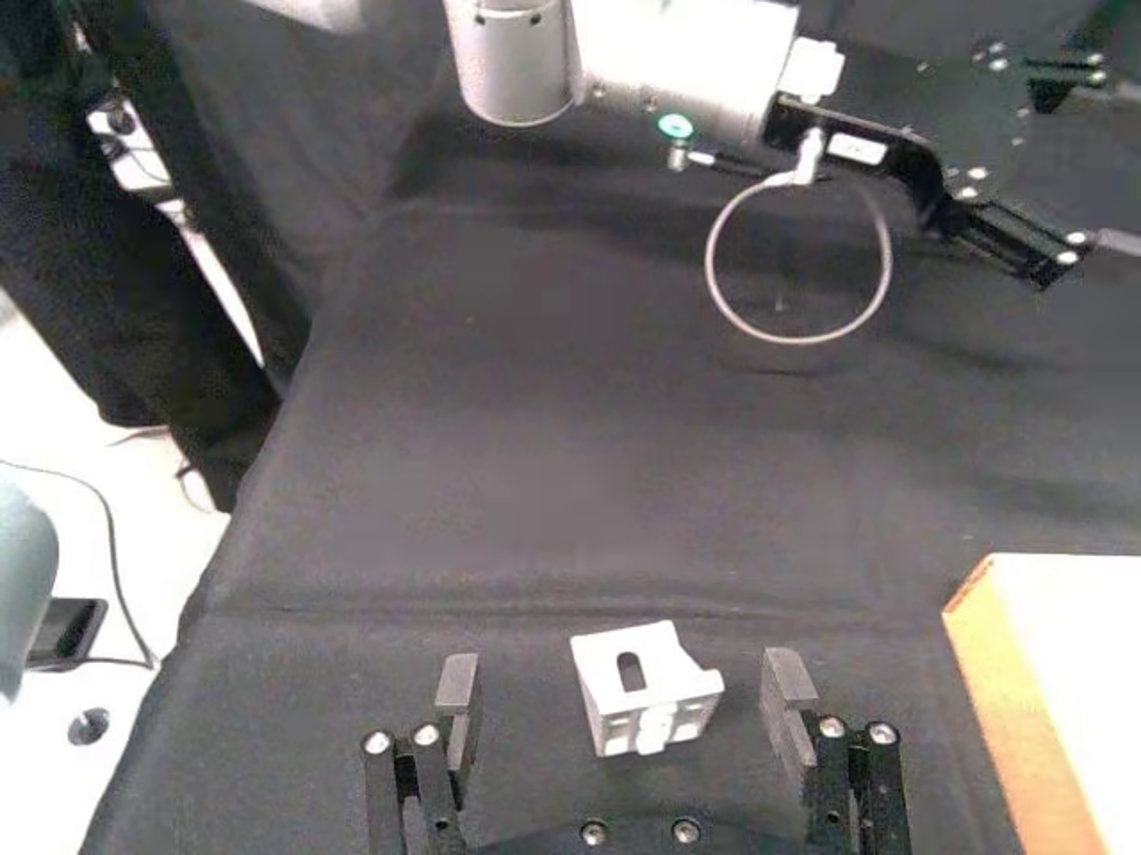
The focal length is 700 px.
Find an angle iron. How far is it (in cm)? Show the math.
Pixel: (646, 688)
Opposite edges: (585, 701), (716, 670)
Apparent span = sqrt((716 - 585)^2 + (701 - 670)^2) = 135 px
Actual span ≈ 3.9 cm
Distance from the camera = focal length * actual span / apparent span = 700 * 3.9 / 135 = 20.2 cm
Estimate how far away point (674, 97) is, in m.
0.28
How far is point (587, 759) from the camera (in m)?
0.22
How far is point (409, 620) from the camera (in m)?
0.25
